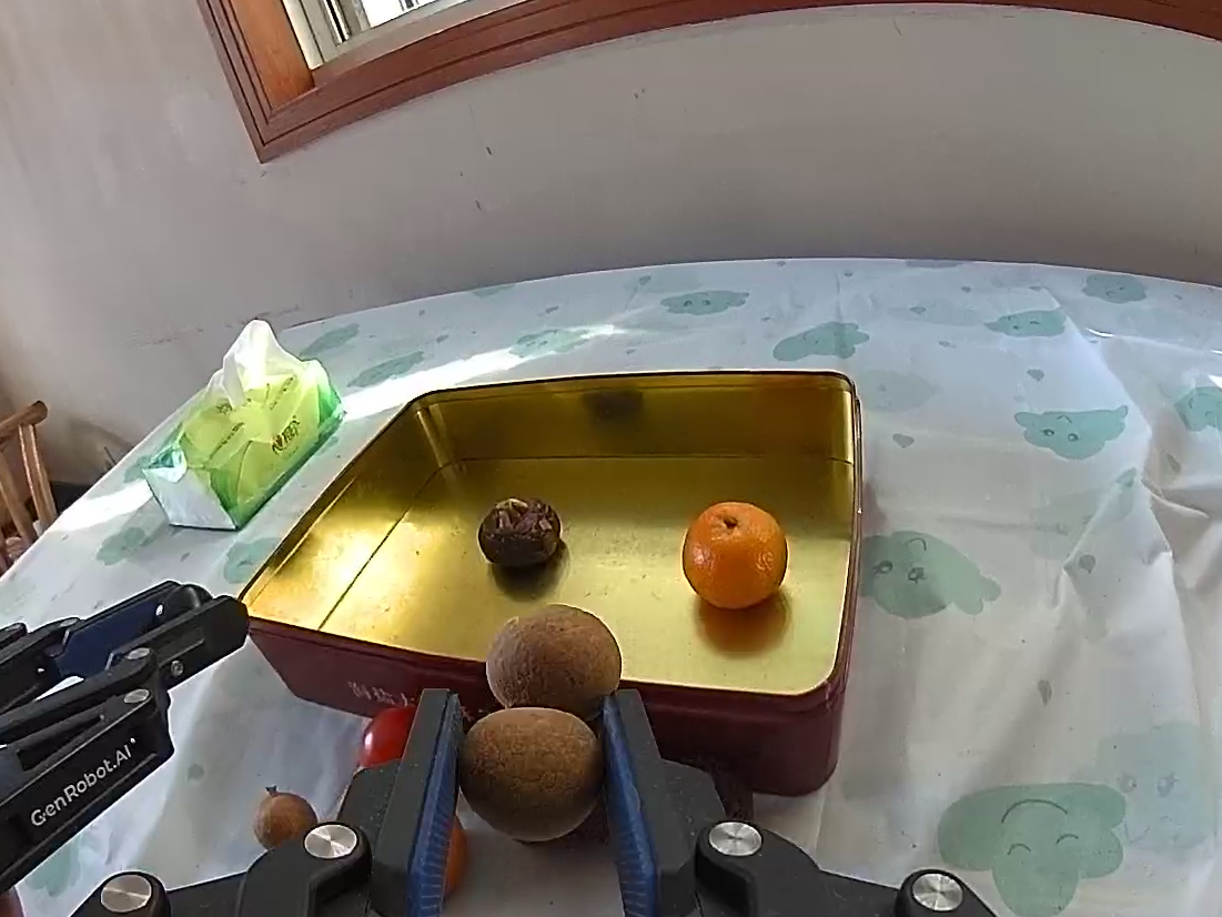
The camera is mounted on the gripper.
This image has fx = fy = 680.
Prompt: how wide would u say the dark wrinkled fruit seen at column 521, row 530 is
In cm, please. A rough figure will do. Answer in a sentence.
Response: My estimate is 4 centimetres.

Prompt: Which one is less deep in the scene, the brown round fruit seen at column 527, row 765 or the small brown fruit seen at column 286, row 816? Answer in a sentence.
Response: The closer one is the brown round fruit.

Prompt: From this vantage point, how far off is the dark wrinkled fruit seen at column 521, row 530, in cm? A rough figure will do. Tell me briefly.
Response: Around 30 centimetres.

